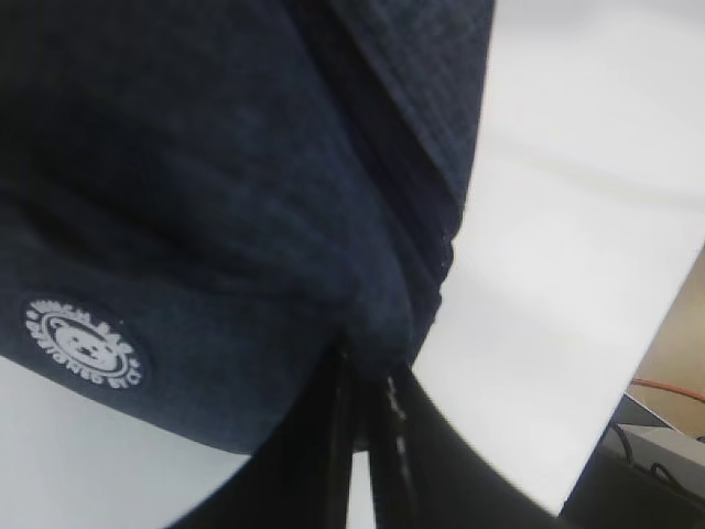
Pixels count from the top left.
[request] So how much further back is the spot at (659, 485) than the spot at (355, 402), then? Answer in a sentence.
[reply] Depth difference is 44.4 cm.
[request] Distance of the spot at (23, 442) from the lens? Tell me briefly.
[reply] Estimated at 20.8 cm.
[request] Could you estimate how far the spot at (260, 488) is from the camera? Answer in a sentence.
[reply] Its depth is about 6.8 cm.
